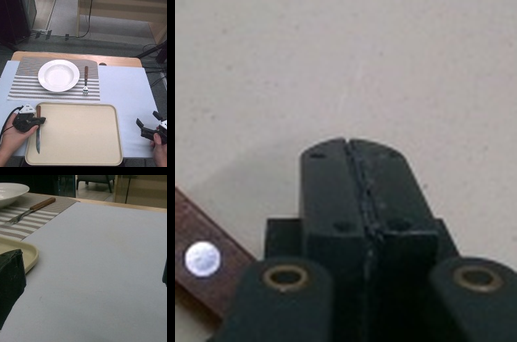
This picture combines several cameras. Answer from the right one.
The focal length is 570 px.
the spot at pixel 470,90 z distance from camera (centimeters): 14
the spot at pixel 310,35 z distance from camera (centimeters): 13
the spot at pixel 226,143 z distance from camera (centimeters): 11
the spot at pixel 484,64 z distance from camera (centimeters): 14
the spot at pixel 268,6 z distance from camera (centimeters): 13
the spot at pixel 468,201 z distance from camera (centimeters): 13
